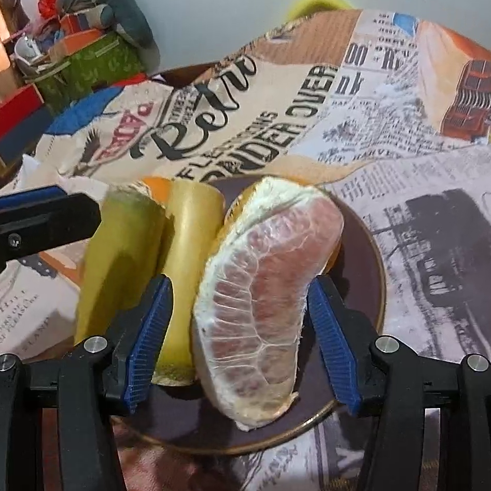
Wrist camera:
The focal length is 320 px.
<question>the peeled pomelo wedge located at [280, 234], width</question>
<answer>~1.8 inches</answer>
